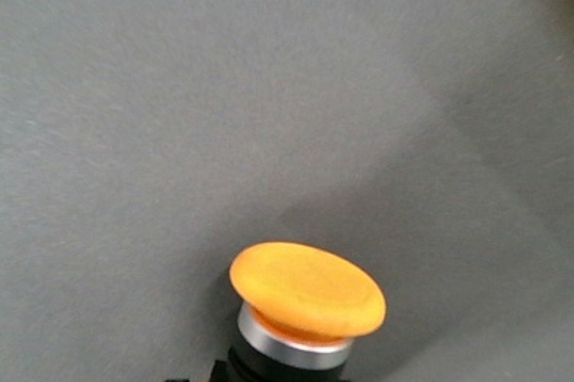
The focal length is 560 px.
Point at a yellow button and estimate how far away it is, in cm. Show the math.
Pixel: (302, 291)
Edges: (232, 267), (382, 317)
Apparent span = sqrt((382 - 232)^2 + (317 - 267)^2) = 158 px
Actual span: about 3.8 cm
Depth = focal length * actual span / apparent span = 560 * 3.8 / 158 = 13.5 cm
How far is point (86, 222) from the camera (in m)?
0.16
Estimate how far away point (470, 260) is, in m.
0.17
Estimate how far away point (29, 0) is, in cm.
14.4
